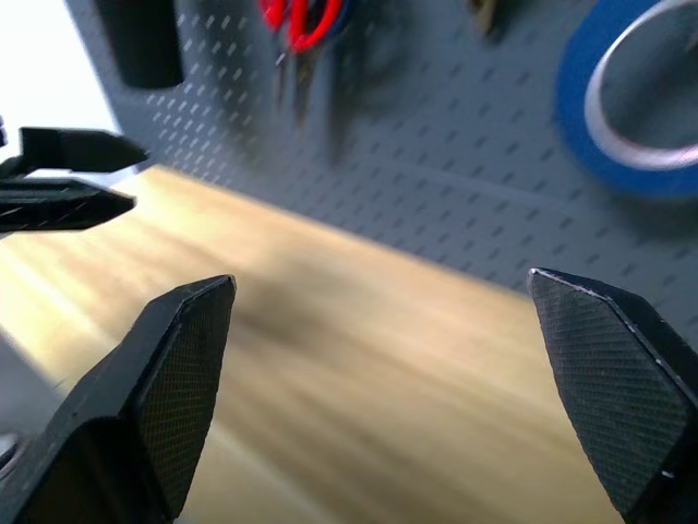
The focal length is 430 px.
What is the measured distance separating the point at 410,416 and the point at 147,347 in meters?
0.267

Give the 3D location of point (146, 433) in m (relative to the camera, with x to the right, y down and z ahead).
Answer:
(-0.028, 0.025, 0.061)

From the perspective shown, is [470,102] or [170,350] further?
[470,102]

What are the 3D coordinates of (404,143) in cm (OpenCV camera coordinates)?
(5.4, -10.5, 37.8)

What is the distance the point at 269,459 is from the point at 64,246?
0.415 metres

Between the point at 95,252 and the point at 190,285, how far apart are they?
50.0cm

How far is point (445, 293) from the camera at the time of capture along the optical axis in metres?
0.387

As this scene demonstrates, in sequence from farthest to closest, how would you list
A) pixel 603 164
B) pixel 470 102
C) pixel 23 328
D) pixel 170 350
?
pixel 23 328 > pixel 470 102 > pixel 603 164 > pixel 170 350

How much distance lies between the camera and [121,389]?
0.060 metres

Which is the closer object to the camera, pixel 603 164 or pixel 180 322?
pixel 180 322

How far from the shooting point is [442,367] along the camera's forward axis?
0.332m

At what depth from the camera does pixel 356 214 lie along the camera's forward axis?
0.471 m

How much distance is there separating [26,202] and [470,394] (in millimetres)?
300

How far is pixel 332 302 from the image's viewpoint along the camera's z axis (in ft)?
1.311

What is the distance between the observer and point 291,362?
13.91 inches

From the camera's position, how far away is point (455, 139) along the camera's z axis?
0.346 meters

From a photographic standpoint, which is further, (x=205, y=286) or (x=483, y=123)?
(x=483, y=123)

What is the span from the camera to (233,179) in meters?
0.582

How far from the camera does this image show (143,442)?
6.1 cm

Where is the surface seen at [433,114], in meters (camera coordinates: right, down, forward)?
(0.073, -0.119, 0.343)

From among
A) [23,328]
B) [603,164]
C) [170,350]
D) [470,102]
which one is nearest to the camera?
[170,350]

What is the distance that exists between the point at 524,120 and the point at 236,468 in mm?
316

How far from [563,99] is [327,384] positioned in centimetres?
25.1
